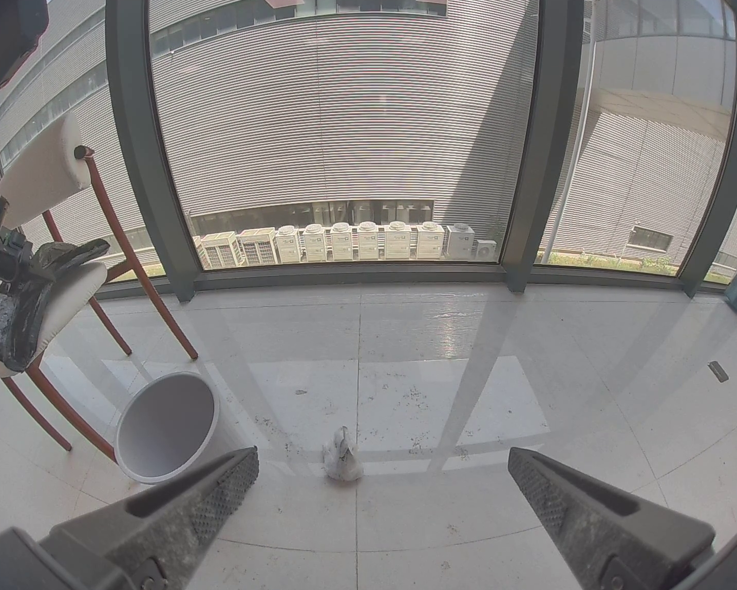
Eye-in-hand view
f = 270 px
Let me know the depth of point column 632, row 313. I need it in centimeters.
91.9 cm
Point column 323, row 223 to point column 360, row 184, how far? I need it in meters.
0.218 m
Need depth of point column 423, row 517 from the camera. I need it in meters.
0.428 m
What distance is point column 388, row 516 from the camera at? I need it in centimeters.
43.6 cm
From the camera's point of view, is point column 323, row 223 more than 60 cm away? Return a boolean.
True
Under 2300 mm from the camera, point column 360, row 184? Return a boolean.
True
